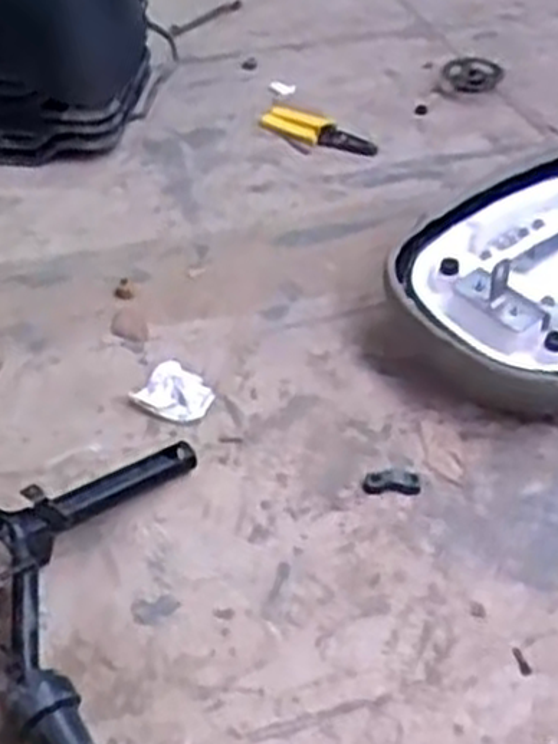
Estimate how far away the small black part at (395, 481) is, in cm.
99.8
